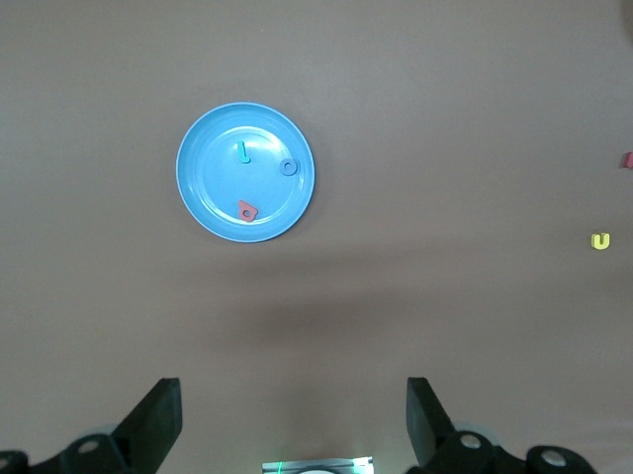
The depth of point x=37, y=49 is 53.5 cm.
By my estimate, point x=95, y=207 is 57.8 cm from the camera.
Point x=568, y=455 has a depth from the camera of 9.4 cm.
The camera's distance to point x=484, y=250 comes out to 59.4 cm.
